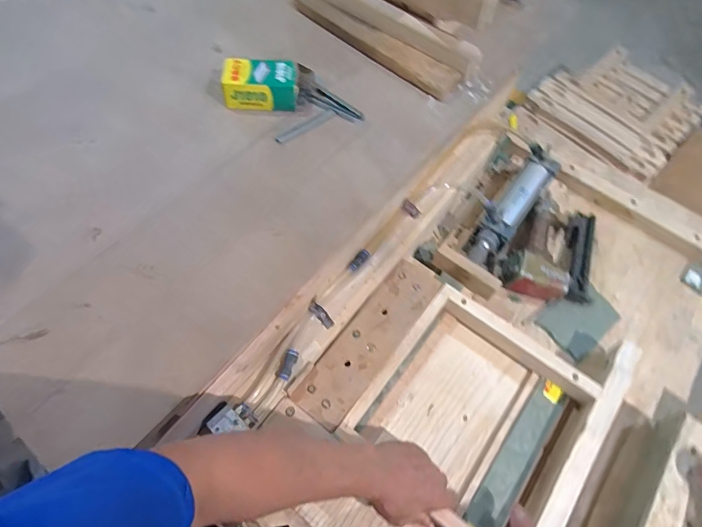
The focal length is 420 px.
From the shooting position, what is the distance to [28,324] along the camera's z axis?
0.534 meters

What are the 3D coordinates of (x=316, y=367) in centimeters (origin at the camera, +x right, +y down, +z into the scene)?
(-5.0, 15.0, 60.5)

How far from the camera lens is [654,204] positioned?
85.9 cm

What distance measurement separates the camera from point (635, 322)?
0.752m

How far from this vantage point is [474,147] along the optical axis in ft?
2.600

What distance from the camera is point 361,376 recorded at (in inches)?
23.90

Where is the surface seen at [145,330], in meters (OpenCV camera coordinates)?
(-0.268, 0.087, 0.548)

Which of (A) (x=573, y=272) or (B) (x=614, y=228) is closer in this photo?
(A) (x=573, y=272)

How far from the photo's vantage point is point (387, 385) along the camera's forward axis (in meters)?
0.642

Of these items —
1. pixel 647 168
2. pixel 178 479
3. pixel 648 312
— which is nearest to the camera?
pixel 178 479

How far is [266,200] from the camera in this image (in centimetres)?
62.6

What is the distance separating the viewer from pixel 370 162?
68.4 centimetres

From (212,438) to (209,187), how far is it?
0.374m

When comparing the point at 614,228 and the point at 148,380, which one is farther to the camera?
the point at 614,228

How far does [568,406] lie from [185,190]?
2.271 feet

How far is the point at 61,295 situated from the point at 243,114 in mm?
382

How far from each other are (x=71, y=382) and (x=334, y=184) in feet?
1.419

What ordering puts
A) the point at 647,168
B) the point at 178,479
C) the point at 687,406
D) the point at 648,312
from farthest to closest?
the point at 647,168 > the point at 648,312 > the point at 687,406 > the point at 178,479

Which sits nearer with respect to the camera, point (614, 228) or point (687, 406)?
point (687, 406)

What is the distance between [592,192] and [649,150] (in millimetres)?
793

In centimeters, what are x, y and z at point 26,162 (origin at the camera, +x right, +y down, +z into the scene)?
(-56.3, -17.4, 72.7)

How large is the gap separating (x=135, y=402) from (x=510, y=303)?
606 mm

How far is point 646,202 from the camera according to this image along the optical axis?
85.1 cm
